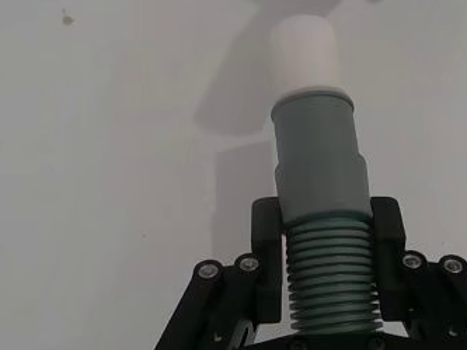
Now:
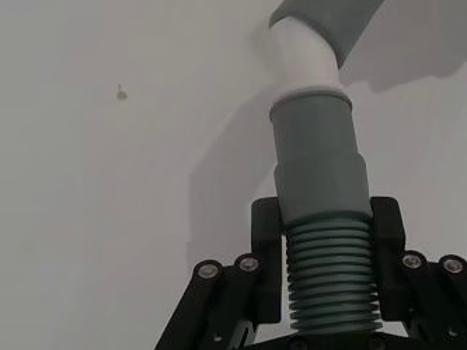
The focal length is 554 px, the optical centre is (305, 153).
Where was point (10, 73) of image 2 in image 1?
out of view
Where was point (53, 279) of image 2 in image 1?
[0, 196]
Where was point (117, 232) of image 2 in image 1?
[61, 147]
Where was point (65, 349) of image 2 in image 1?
[15, 262]
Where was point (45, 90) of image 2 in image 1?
out of view
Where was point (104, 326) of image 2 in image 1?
[53, 238]
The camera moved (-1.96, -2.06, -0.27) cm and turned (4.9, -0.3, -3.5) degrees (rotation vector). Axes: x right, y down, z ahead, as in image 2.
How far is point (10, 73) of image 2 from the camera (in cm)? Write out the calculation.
Match in image 1: out of view, so can't triangulate
Estimated depth: about 24.8 cm
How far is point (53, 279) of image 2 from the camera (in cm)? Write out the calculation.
Match in image 1: (0, 196)
Lens distortion: small
Without the rotation = (0, 196) rotated by (-4.9, 0.3, 3.5) degrees = (-2, 225)
Disparity in x = -2 - 53 = -55 px
Pixels from centre = -2 - 305 = -307 px
Depth = (focal length * move right - pixels from centre * move ahead) / disparity = (554 * (-1.96) - (-307) * (-0.27)) / (-55) = (-1085.84 - 82.89) / (-55) = -1168.73 / (-55) = 21.2 cm
